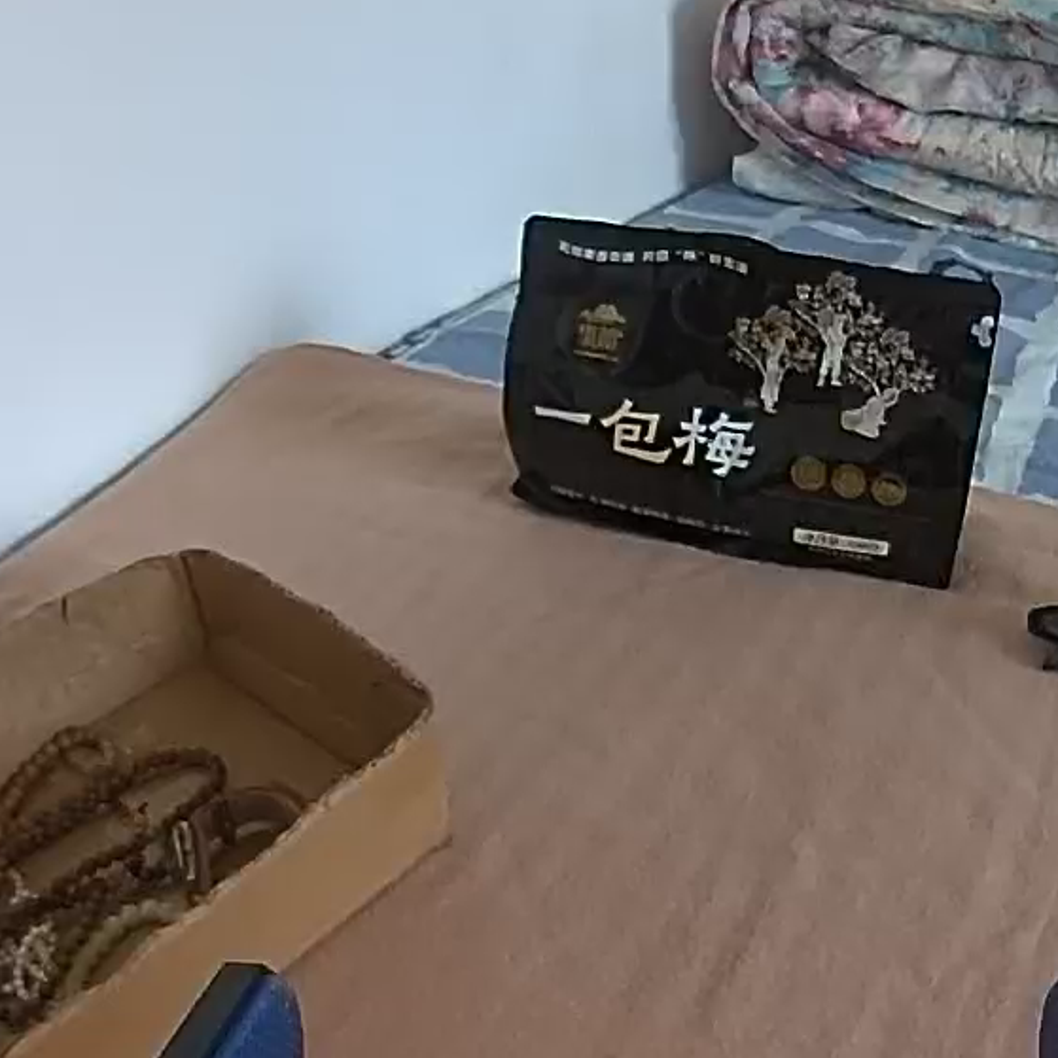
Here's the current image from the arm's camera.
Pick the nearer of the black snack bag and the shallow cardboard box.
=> shallow cardboard box
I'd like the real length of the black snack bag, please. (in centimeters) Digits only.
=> 23.5
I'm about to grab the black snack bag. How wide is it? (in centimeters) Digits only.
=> 15.0
